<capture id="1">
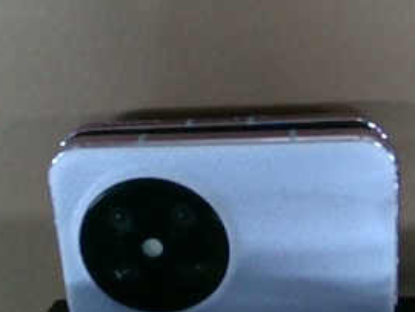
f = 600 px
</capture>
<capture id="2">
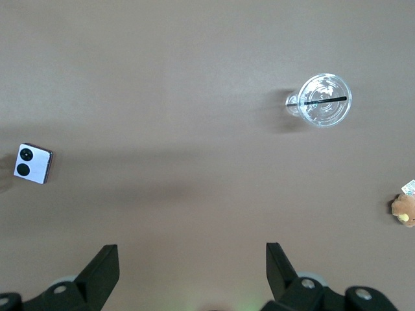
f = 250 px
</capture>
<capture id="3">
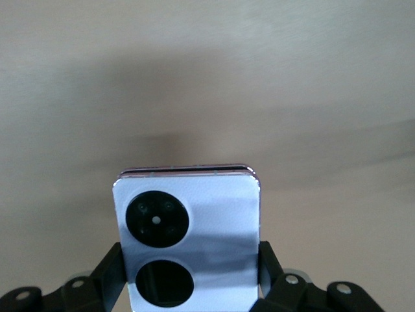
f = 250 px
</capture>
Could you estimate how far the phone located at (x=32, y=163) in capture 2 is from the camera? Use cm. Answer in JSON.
{"result_cm": 60.7}
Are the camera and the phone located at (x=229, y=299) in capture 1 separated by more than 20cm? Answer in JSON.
{"result": false}
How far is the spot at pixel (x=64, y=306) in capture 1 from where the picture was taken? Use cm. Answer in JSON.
{"result_cm": 15.5}
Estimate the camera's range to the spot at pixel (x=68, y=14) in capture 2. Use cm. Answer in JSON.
{"result_cm": 56.6}
